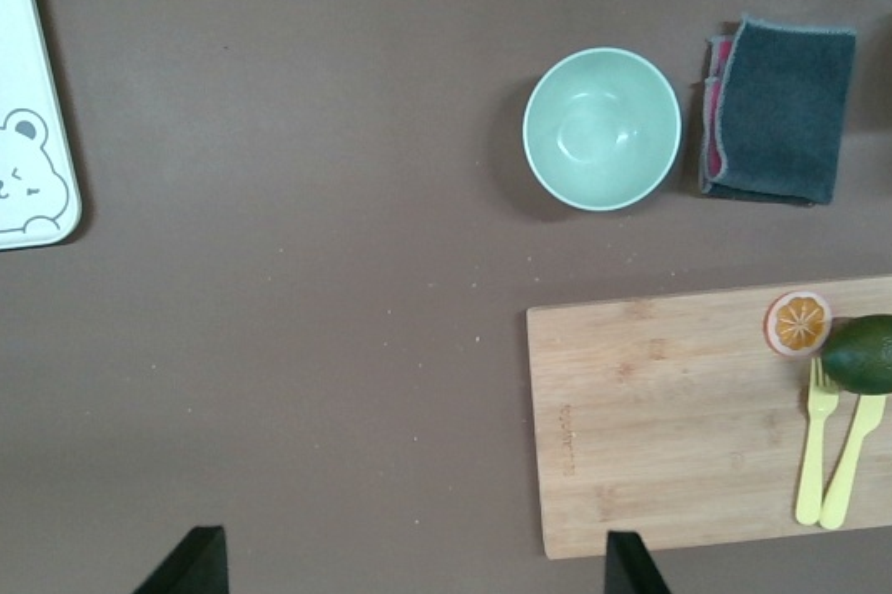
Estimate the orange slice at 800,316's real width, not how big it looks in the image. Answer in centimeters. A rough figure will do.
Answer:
6 centimeters
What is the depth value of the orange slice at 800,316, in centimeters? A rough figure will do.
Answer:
55 centimeters
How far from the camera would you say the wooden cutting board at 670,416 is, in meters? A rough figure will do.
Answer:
0.57 meters
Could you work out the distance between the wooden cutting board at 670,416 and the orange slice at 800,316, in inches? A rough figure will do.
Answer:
6 inches
